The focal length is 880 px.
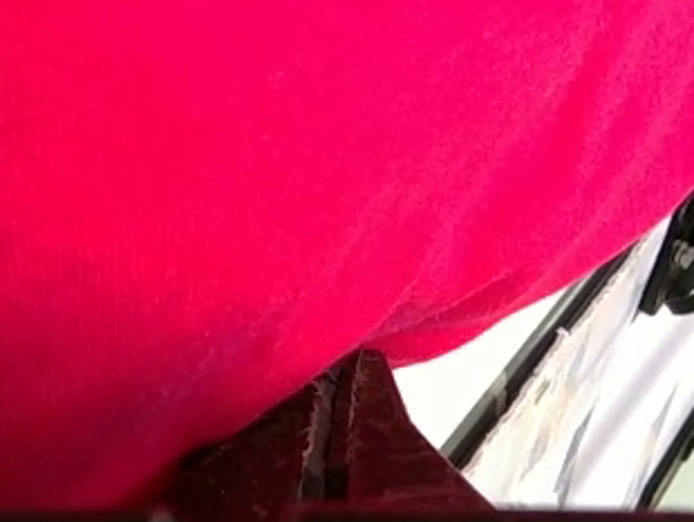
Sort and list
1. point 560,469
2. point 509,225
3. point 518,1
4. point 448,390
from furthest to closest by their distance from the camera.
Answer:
point 560,469
point 448,390
point 509,225
point 518,1

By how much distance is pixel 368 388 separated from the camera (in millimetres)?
119

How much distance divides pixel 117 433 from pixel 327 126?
0.121 feet

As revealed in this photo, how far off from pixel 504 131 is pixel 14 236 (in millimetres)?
74

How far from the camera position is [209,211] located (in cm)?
8.1

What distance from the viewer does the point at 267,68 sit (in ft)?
0.26

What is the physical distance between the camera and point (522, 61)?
113 mm

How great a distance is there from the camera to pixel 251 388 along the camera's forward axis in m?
0.10

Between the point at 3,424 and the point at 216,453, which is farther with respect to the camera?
the point at 216,453

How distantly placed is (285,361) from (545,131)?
5.5 centimetres

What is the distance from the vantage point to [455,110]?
0.11 m

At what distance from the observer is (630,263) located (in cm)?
32.7

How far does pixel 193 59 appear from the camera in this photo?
0.239 ft

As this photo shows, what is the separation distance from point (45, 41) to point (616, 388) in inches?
18.16

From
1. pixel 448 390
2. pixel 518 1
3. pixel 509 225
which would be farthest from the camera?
pixel 448 390

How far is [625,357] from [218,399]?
0.40 meters

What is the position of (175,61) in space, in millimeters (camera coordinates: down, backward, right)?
(-16, -71, -14)

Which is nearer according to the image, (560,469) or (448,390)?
(448,390)

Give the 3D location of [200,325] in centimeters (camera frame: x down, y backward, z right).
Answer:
(0.6, -8.6, -1.4)

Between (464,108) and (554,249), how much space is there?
53 millimetres

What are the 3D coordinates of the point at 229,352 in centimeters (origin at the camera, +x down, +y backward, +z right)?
(1.0, -9.3, -1.2)

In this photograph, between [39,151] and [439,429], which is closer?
[39,151]

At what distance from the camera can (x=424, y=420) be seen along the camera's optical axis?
220 millimetres
